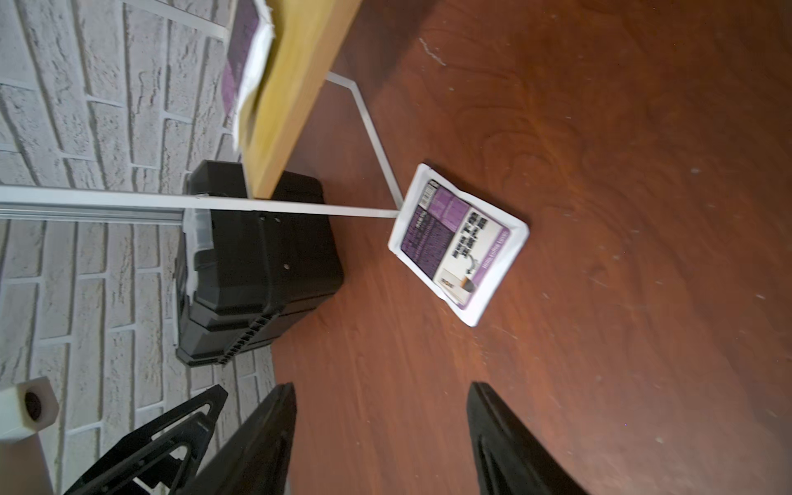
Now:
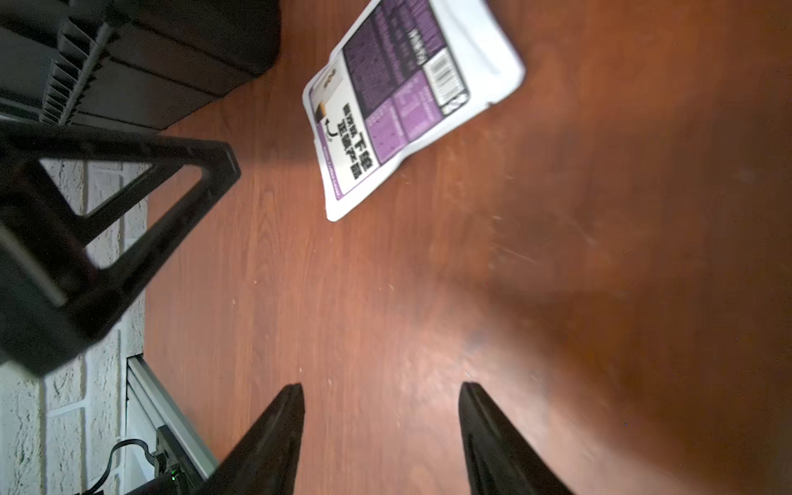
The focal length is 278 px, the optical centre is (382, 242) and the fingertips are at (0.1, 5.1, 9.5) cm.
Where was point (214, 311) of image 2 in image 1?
[345, 456]
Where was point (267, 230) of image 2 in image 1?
[367, 383]
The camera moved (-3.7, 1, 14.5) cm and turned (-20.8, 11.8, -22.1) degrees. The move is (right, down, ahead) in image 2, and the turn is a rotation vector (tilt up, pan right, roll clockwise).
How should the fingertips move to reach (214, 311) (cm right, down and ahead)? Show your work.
In image 1: (345, 456)
Lens distortion: small, but non-square pixels can throw off triangulation
Depth by eye: about 29.1 cm
Right of the camera: about -17.6 cm
Down from the camera: about 6.7 cm
From the fingertips = (right, down, depth) - fingertips = (-17.6, 6.7, 29.1) - (0.1, 5.1, 9.5) = (-17.7, 1.6, 19.6) cm
Between the fingers? no
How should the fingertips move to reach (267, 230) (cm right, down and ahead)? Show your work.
In image 1: (367, 383)
Lens distortion: small, but non-square pixels can throw off triangulation
Depth by eye: about 22.9 cm
Right of the camera = (x - centre x) * depth / focal length = (267 - 382) * 22.9 / 278 = -9.5 cm
Down from the camera = (y - centre y) * depth / focal length = (230 - 242) * 22.9 / 278 = -1.0 cm
From the fingertips = (right, down, depth) - fingertips = (-9.5, -1.0, 22.9) - (0.1, 5.1, 9.5) = (-9.6, -6.1, 13.4) cm
Between the fingers? no
